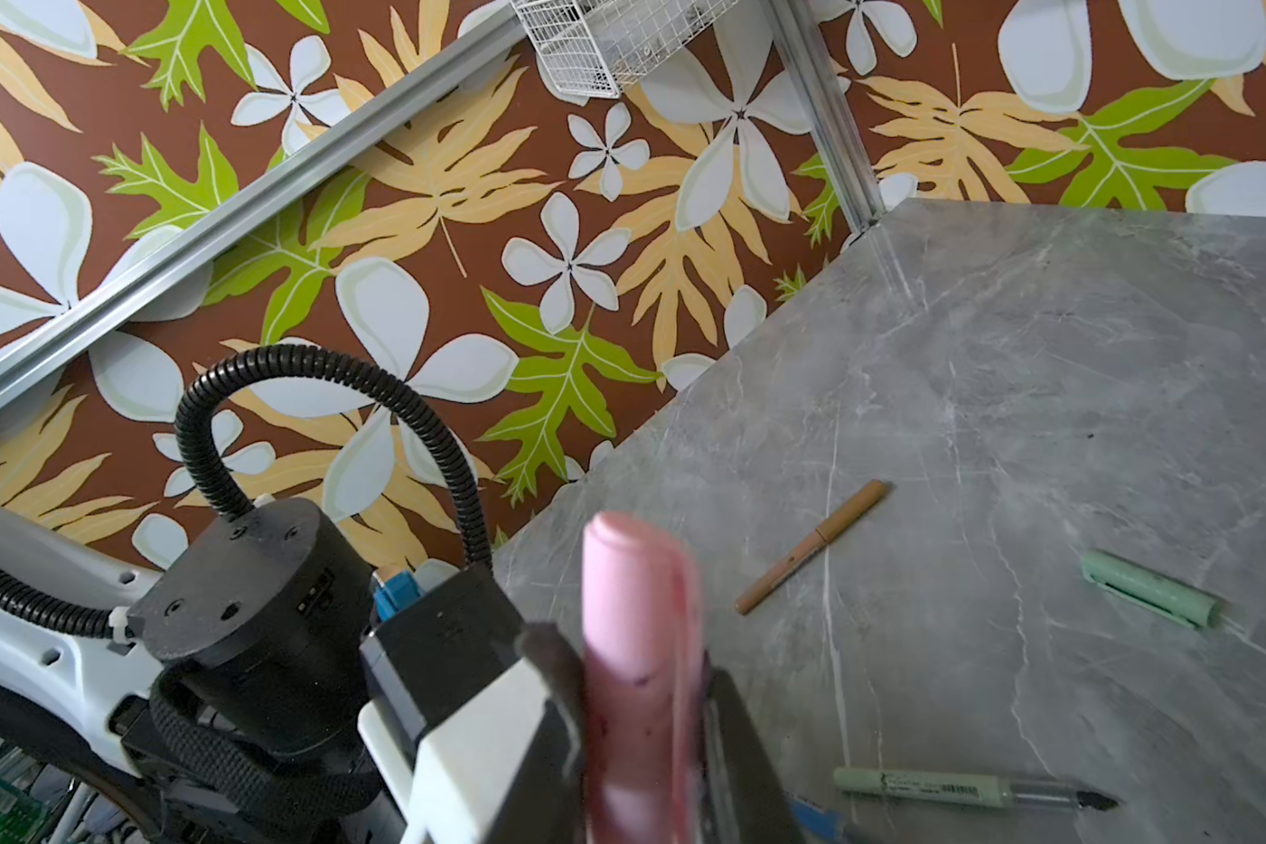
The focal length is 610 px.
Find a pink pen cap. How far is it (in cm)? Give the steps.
Pixel: (641, 570)
Edge pixels: (587, 708), (699, 706)
Span in pixels = √((699 - 587)² + (708 - 706)²) = 112 px
Real span ≈ 1.6 cm
Depth = focal length · real span / span in pixels = 610 · 1.6 / 112 = 8.7 cm
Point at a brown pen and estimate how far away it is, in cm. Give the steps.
Pixel: (876, 487)
Edge pixels: (736, 609), (885, 482)
Span in pixels = √((885 - 736)² + (609 - 482)²) = 196 px
Real span ≈ 14.0 cm
Depth = focal length · real span / span in pixels = 610 · 14.0 / 196 = 43.6 cm
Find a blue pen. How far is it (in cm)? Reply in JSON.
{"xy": [839, 838], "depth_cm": 30.7}
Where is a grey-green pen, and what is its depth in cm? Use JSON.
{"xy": [954, 788], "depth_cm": 29.4}
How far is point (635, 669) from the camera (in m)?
0.082
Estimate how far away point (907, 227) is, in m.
0.712
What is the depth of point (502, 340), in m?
0.692
